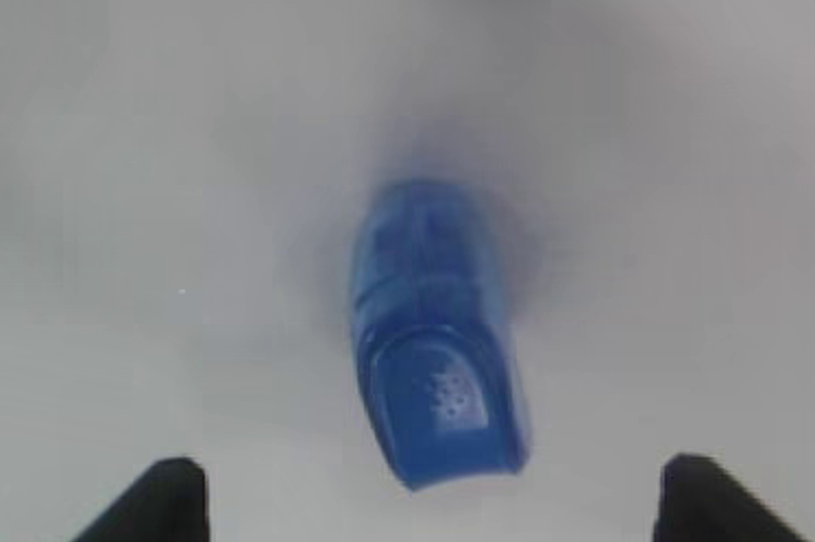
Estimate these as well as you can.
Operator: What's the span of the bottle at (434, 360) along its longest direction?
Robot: Around 1.6 inches, longest side.
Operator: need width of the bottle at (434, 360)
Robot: Best guess: 0.8 inches.
